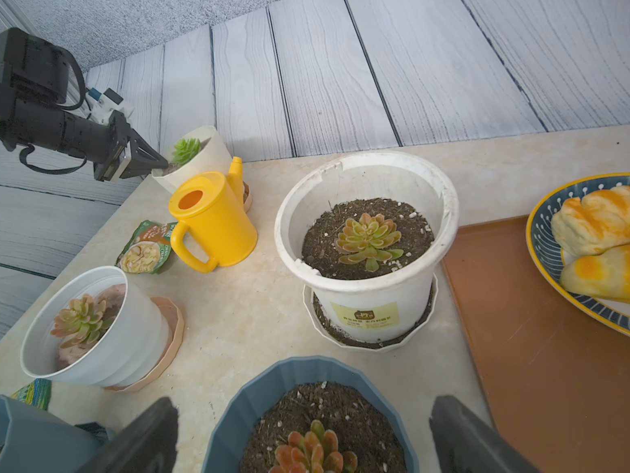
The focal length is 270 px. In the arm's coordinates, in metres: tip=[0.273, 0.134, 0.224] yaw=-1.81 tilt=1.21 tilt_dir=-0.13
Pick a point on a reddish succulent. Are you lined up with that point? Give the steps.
Reddish succulent: pixel (315, 450)
Spot straight below the gripper: (361, 453)
Offset right in the image: about -0.028 m
Offset up in the image: about 0.001 m
Image right, in the arm's axes = (cos(yaw), sin(yaw)) = (cos(-1.81), sin(-1.81)) = (-0.237, -0.972)
Image up, in the arm's axes = (-sin(yaw), cos(yaw)) = (0.972, -0.237)
Move = offset right * image right + offset up * image up = -0.028 * (-0.237, -0.972) + 0.001 * (0.972, -0.237) = (0.008, 0.027) m
Goal = tip + move = (0.273, 0.134) + (0.008, 0.027) = (0.281, 0.161) m
Distance to move = sqrt(0.008^2 + 0.027^2) = 0.028 m
Lined up (within 0.02 m)? 0.028 >= 0.02, so no
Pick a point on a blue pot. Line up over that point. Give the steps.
Blue pot: pixel (260, 399)
Spot straight below the gripper: (361, 453)
Offset right in the image: about -0.073 m
Offset up in the image: about 0.033 m
Image right, in the arm's axes = (cos(yaw), sin(yaw)) = (cos(-1.81), sin(-1.81)) = (-0.237, -0.972)
Image up, in the arm's axes = (-sin(yaw), cos(yaw)) = (0.972, -0.237)
Move = offset right * image right + offset up * image up = -0.073 * (-0.237, -0.972) + 0.033 * (0.972, -0.237) = (0.049, 0.063) m
Goal = tip + move = (0.273, 0.134) + (0.049, 0.063) = (0.322, 0.197) m
Distance to move = sqrt(0.049^2 + 0.063^2) = 0.080 m
Lined up before the move (within 0.02 m)? 0.080 >= 0.02, so no
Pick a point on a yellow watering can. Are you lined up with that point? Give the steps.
Yellow watering can: pixel (213, 226)
Spot straight below the gripper: (361, 453)
Offset right in the image: about -0.180 m
Offset up in the image: about 0.254 m
Image right, in the arm's axes = (cos(yaw), sin(yaw)) = (cos(-1.81), sin(-1.81)) = (-0.237, -0.972)
Image up, in the arm's axes = (-sin(yaw), cos(yaw)) = (0.972, -0.237)
Move = offset right * image right + offset up * image up = -0.180 * (-0.237, -0.972) + 0.254 * (0.972, -0.237) = (0.290, 0.115) m
Goal = tip + move = (0.273, 0.134) + (0.290, 0.115) = (0.563, 0.249) m
Distance to move = sqrt(0.290^2 + 0.115^2) = 0.312 m
Lined up (within 0.02 m)? 0.312 >= 0.02, so no
